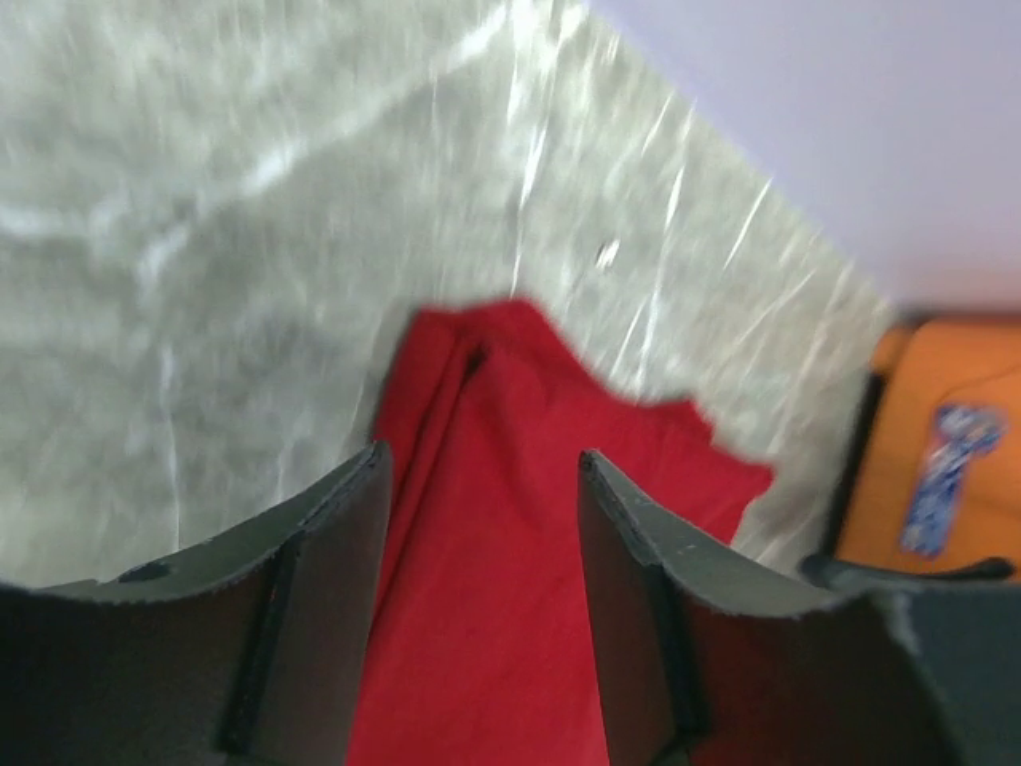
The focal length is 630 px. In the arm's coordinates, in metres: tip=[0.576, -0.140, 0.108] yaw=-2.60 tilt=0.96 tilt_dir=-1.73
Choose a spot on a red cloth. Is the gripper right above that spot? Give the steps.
Red cloth: at (480, 669)
Where the gripper would land: (317, 399)
Gap right in the image: about 0.066 m
Gap up in the image: about -0.132 m
Image right, in the arm's axes = (cos(yaw), sin(yaw)) = (cos(-2.60), sin(-2.60)) = (-0.857, -0.516)
Image up, in the arm's axes = (-sin(yaw), cos(yaw)) = (0.516, -0.857)
Move = gap right * image right + gap up * image up = 0.066 * (-0.857, -0.516) + (-0.132) * (0.516, -0.857) = (-0.125, 0.079) m
Goal = tip + move = (0.576, -0.140) + (-0.125, 0.079) = (0.451, -0.061) m
Length of the move = sqrt((-0.125)^2 + 0.079^2) = 0.148 m
Lined up (within 0.02 m)? 0.148 >= 0.02, so no
